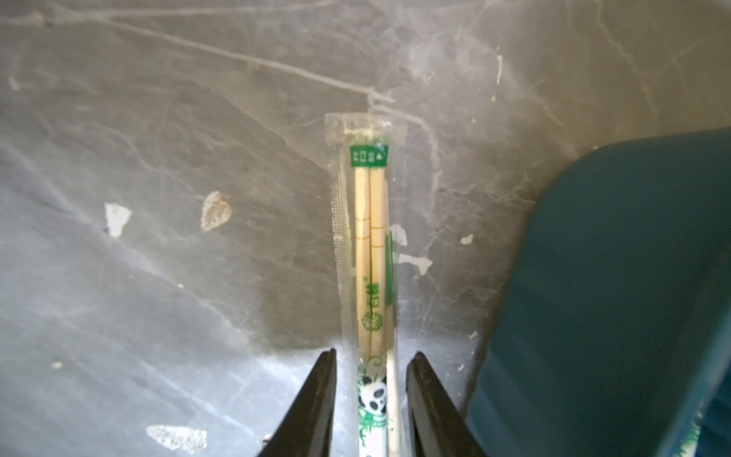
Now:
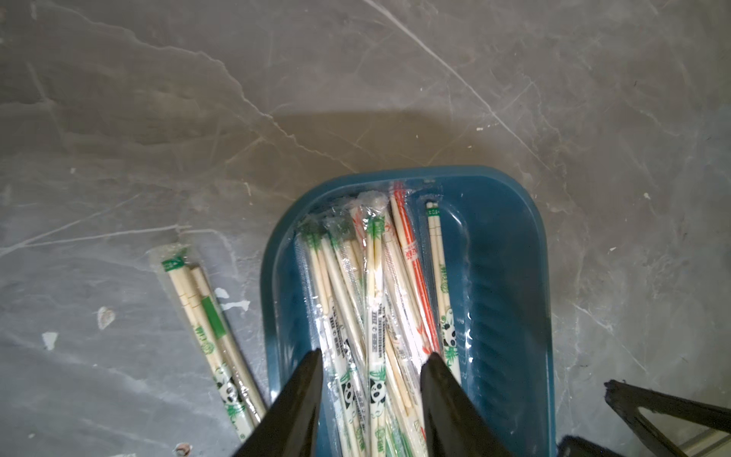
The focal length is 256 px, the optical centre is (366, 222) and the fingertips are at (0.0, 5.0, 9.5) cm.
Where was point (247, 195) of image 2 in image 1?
[493, 81]
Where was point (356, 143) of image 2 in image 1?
[675, 56]
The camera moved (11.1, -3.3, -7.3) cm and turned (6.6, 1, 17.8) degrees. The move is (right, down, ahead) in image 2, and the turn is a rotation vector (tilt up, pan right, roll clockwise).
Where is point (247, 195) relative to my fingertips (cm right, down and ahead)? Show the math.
In image 1: (493, 81)
Lens distortion: small
Without the rotation = (493, 81) rotated by (-6.6, -1, -17.8) degrees = (439, 89)
Parallax in x = 439 - 247 = 192 px
Pixels from centre = 439 - 366 = 73 px
Depth = (focal length * move right - pixels from centre * move ahead) / parallax = (256 * 11.1 - 73 * (-7.3)) / 192 = (2841.6 - (-532.9)) / 192 = 3374.5 / 192 = 17.6 cm
Right of the camera: about -8.2 cm
Down from the camera: about -1.7 cm
Offset = (right, down, depth) - fingertips = (-8.2, -1.7, 17.6) - (0.0, 5.0, 9.5) = (-8.2, -6.7, 8.1) cm
Is that point where the fingertips would close? no
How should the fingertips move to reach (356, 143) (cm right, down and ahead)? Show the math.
In image 1: (675, 56)
Lens distortion: small
Without the rotation = (675, 56) rotated by (-6.6, -1, -17.8) degrees = (586, 22)
Parallax in x = 586 - 356 = 230 px
Pixels from centre = 586 - 366 = 220 px
Depth = (focal length * move right - pixels from centre * move ahead) / parallax = (256 * 11.1 - 220 * (-7.3)) / 230 = (2841.6 - (-1606)) / 230 = 4447.6 / 230 = 19.3 cm
Right of the camera: about -0.8 cm
Down from the camera: about -5.6 cm
Offset = (right, down, depth) - fingertips = (-0.8, -5.6, 19.3) - (0.0, 5.0, 9.5) = (-0.8, -10.6, 9.8) cm
Is that point where the fingertips would close? no
